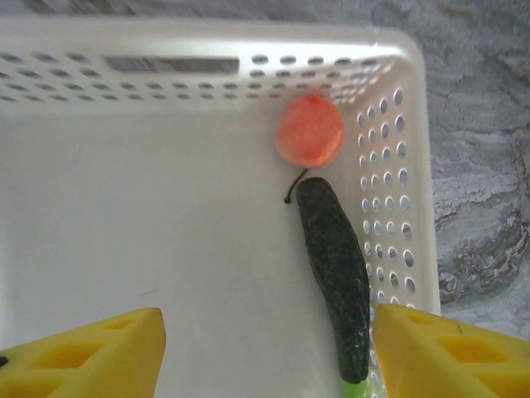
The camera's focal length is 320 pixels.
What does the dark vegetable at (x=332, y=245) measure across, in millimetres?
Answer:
32 mm
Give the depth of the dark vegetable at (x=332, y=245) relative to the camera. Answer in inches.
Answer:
8.1 in
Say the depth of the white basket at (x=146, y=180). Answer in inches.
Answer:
8.7 in
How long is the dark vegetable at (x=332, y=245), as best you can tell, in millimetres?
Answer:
134 mm
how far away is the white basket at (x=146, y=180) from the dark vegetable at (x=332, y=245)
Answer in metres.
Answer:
0.132 m
